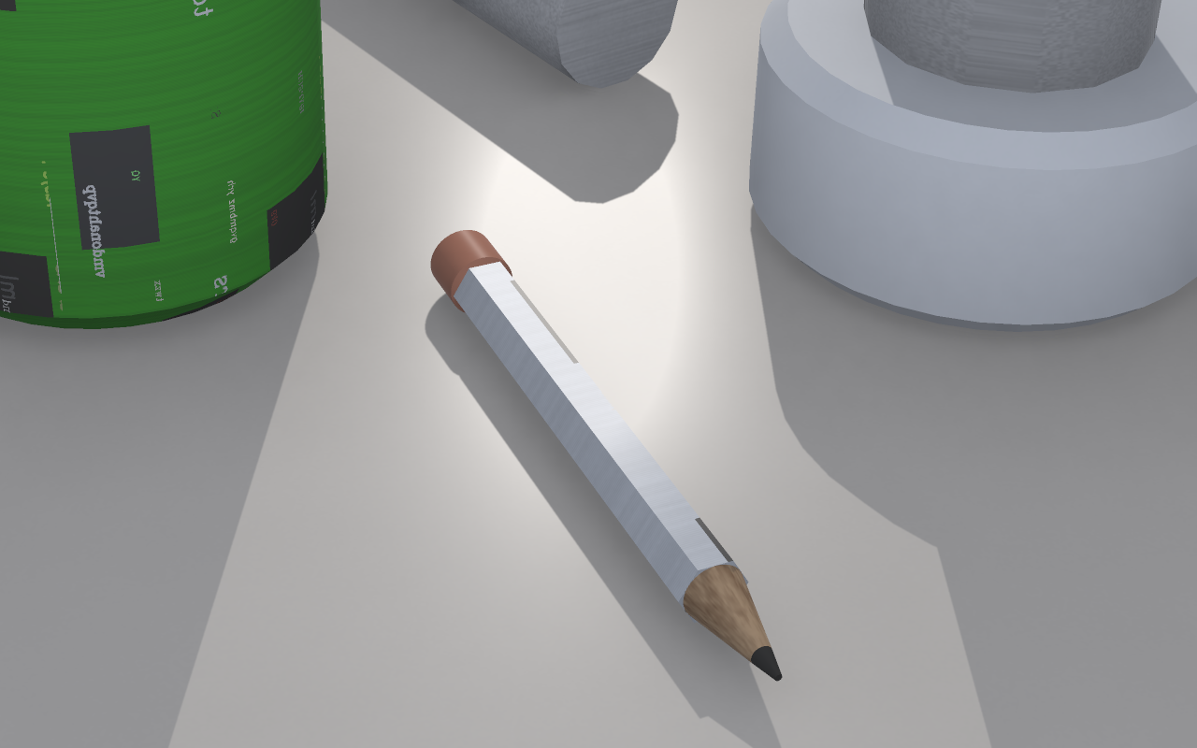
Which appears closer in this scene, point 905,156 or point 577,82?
point 905,156

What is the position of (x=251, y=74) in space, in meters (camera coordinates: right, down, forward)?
(-0.050, -0.043, 0.340)

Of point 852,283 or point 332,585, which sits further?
point 852,283

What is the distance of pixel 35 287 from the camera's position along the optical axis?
34.6 cm

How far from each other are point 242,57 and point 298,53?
0.047ft

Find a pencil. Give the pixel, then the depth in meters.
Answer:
(603,446), 0.321 meters

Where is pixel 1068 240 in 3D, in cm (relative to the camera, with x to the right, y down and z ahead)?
(7.0, -2.0, 35.0)

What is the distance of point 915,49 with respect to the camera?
358mm

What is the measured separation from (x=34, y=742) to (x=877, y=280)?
5.77 inches

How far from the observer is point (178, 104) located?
1.094 ft

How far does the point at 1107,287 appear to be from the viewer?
357 millimetres

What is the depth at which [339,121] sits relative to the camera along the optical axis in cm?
41.1

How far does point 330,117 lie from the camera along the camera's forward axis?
0.412 metres

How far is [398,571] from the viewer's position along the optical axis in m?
0.313

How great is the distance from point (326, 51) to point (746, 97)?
3.04 inches

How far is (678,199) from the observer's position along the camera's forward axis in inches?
15.48

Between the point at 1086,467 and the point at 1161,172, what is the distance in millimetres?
47

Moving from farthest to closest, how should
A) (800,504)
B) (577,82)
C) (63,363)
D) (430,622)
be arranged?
1. (577,82)
2. (63,363)
3. (800,504)
4. (430,622)
